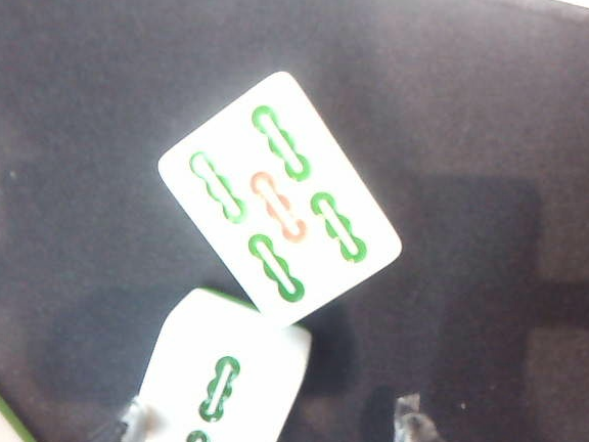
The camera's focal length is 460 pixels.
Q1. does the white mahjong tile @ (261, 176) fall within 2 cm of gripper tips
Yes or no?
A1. No

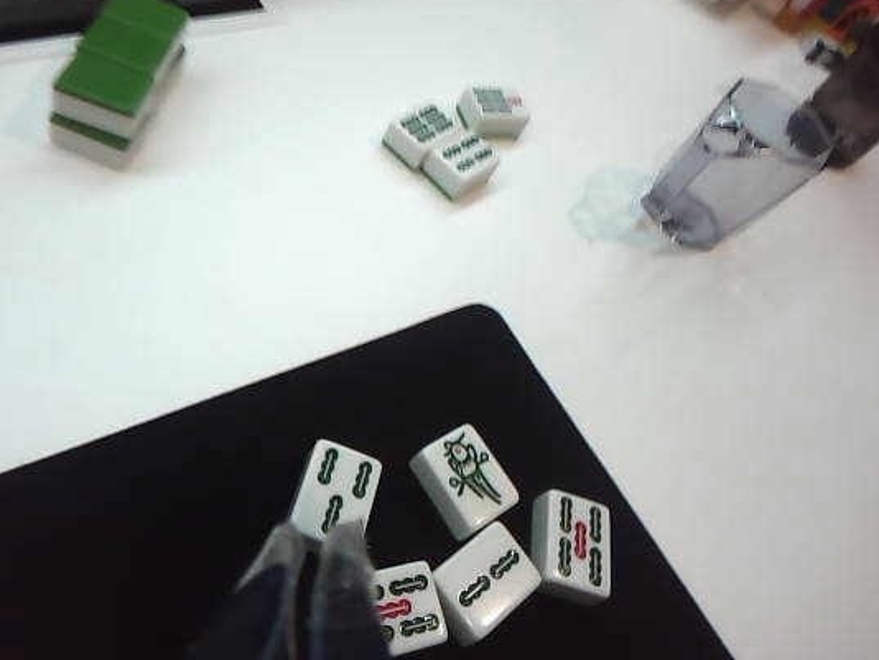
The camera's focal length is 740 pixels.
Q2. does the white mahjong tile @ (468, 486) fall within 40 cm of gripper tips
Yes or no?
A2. Yes

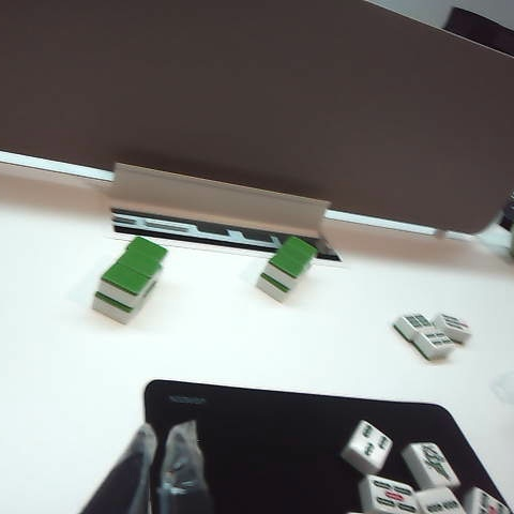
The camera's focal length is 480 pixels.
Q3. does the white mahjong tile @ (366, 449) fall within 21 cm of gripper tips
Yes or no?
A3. No

